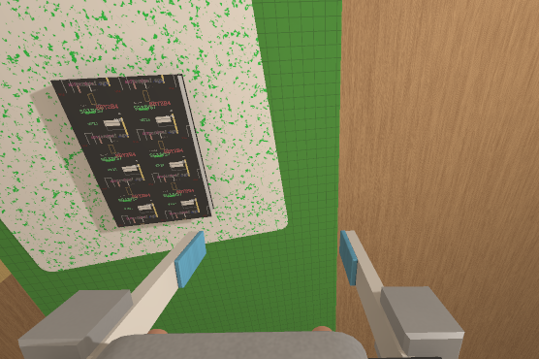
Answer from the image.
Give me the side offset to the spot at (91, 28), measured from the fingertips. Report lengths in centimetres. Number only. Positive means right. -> -22.8
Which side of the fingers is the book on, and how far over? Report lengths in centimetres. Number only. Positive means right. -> -19.8
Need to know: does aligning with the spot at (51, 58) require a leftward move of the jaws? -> yes
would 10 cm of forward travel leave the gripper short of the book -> yes
